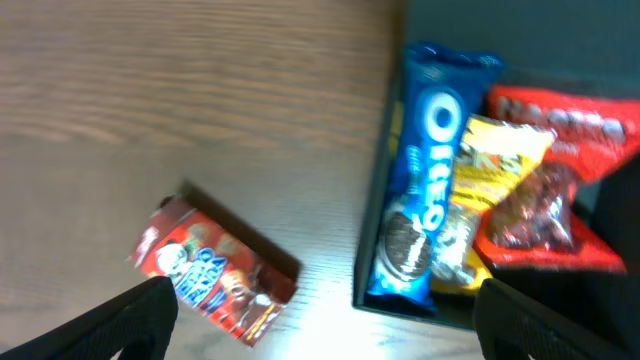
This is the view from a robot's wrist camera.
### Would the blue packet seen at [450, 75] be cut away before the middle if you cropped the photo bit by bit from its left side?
No

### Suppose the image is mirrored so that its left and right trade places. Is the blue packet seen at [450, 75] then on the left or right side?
Left

